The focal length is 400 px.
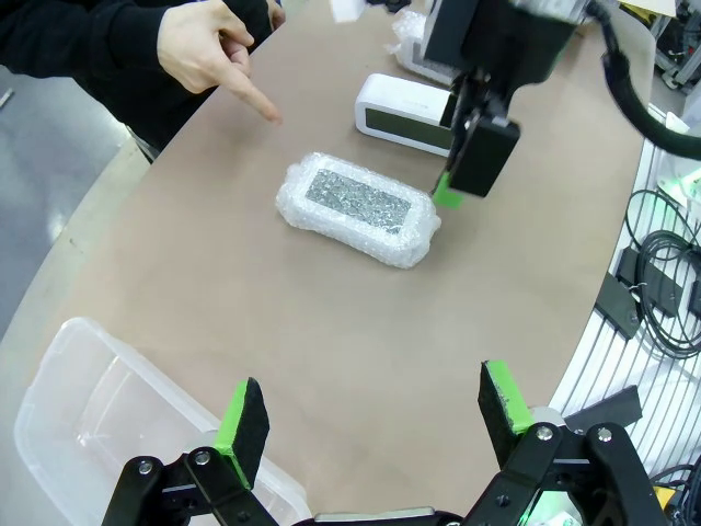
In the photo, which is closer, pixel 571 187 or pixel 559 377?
pixel 559 377

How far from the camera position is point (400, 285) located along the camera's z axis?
0.44 metres

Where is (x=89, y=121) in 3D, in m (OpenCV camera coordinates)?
(-1.244, -0.701, 1.510)

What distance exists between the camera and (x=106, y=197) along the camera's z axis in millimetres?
1515

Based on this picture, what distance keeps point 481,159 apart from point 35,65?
0.57m

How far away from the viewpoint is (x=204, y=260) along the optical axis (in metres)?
0.46

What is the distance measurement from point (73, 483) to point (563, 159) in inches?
29.49

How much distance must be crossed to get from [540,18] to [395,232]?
26.2 cm

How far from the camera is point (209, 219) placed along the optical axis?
1.559ft

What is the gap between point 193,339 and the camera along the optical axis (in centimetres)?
43.7

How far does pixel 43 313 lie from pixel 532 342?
1.87 m

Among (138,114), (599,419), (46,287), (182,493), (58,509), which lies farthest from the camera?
(46,287)

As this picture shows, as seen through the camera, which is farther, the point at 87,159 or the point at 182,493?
the point at 87,159

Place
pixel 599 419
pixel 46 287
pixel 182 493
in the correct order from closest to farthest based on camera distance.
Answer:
pixel 182 493 < pixel 599 419 < pixel 46 287

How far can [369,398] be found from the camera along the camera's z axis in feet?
1.35

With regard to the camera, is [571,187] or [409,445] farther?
[571,187]

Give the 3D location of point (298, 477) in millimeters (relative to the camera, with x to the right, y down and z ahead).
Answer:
(-57, 229, 391)

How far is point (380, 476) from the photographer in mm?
388

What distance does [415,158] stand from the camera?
481mm

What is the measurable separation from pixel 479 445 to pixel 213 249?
15.14 inches

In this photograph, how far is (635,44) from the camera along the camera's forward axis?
0.53m

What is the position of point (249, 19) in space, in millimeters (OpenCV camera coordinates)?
(-168, -413, 553)

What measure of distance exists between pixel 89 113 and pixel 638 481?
6.953 ft
